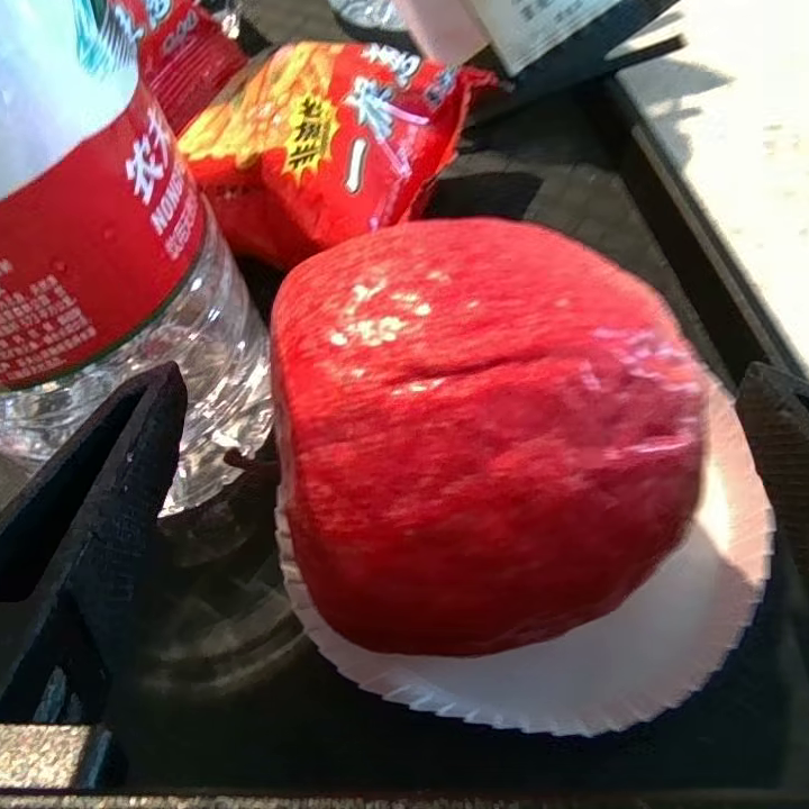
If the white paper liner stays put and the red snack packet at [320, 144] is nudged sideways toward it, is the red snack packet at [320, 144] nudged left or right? right
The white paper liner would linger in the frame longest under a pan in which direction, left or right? right
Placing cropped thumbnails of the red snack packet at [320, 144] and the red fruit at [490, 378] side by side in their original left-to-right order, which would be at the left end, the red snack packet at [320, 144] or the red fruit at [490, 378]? the red snack packet
